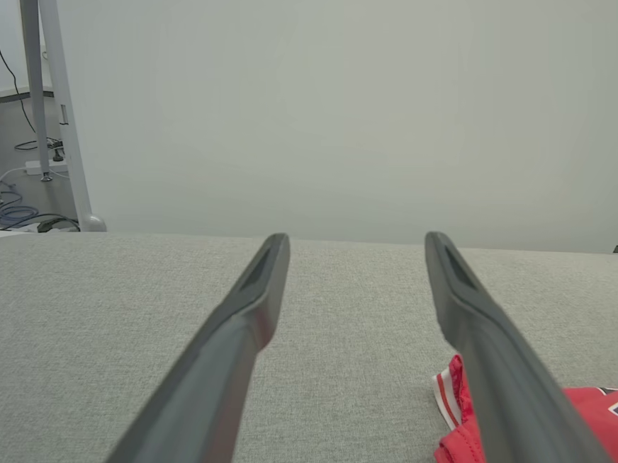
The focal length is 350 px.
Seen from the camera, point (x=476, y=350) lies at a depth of 7.1 centimeters.
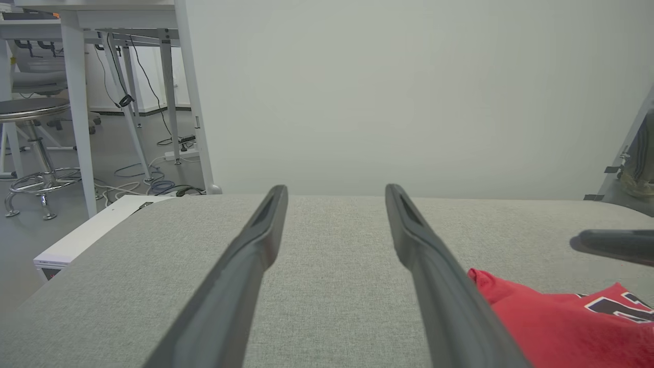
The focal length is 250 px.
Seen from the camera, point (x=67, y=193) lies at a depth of 120.1 centimeters.
